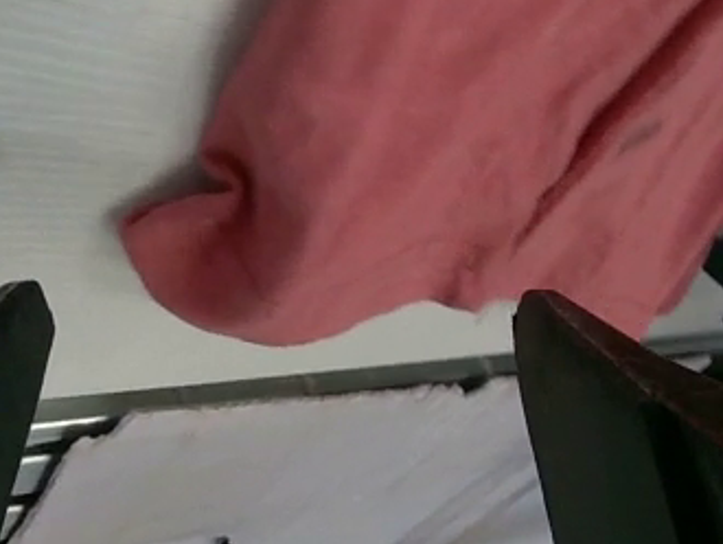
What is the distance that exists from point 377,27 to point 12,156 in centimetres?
7.5

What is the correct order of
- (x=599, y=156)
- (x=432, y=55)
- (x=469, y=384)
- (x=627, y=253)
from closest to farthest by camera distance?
(x=432, y=55) → (x=599, y=156) → (x=627, y=253) → (x=469, y=384)

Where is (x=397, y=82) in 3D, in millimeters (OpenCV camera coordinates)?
(7, -38, 171)

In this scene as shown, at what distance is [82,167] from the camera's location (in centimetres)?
17.3

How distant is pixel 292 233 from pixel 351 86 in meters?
0.035

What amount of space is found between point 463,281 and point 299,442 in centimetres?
11.4

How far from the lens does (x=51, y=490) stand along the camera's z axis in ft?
0.886

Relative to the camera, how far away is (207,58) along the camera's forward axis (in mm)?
166

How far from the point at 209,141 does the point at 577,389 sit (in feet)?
0.321

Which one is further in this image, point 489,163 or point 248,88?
point 489,163

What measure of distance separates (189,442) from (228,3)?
168 mm

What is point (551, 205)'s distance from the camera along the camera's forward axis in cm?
24.9

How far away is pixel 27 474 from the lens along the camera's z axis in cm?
26.1

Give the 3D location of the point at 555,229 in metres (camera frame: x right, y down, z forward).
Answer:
(0.058, -0.013, 0.261)

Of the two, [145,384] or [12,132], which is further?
[145,384]

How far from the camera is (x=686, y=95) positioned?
0.242 metres

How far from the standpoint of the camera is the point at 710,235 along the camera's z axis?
1.020 feet

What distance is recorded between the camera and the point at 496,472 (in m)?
0.497

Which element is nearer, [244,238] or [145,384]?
[244,238]

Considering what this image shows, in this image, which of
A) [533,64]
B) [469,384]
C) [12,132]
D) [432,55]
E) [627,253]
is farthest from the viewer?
[469,384]

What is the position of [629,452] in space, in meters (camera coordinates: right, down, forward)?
(0.030, 0.020, 0.100)

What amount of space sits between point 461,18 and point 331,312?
0.246 feet

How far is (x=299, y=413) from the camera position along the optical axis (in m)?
0.305
